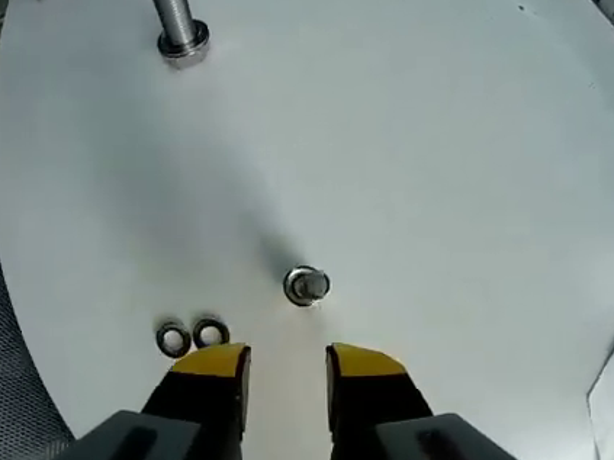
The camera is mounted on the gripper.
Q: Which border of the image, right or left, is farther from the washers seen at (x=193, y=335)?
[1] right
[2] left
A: 1
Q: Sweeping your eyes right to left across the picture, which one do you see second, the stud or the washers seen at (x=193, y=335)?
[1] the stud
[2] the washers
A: 2
